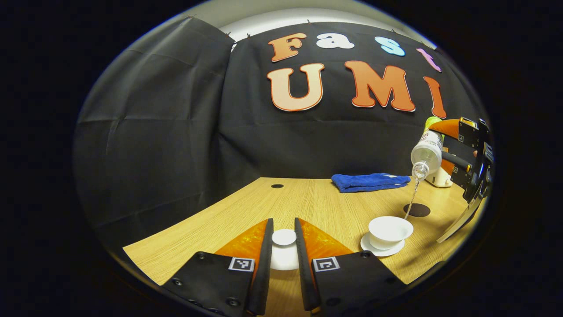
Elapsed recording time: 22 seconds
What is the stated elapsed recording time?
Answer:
The stated elapsed recording time is 22 seconds.
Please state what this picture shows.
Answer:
The picture shows a fisheye view of a wooden table where one gripper holds a bottle over a white cup while another gripper is positioned around a white object.
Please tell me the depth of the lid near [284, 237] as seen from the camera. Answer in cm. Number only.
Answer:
10.4
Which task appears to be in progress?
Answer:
Liquid appears to be being poured from a bottle into a white cup.
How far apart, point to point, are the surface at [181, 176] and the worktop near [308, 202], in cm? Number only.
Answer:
50.4
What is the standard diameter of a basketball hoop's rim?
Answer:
The standard inner diameter of a basketball hoop's rim is 18 inches, or about 46 centimetres.
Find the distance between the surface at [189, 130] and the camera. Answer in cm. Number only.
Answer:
51.8
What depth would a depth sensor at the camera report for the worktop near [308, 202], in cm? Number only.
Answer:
45.4
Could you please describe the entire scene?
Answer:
A light wooden table stands before a black cloth backdrop decorated with colourful letters. On the table are a white cup on a saucer and a folded blue cloth, while a gripper on the right tilts a clear bottle above the cup. Two black and orange gripper fingers in the foreground are positioned around a white object.
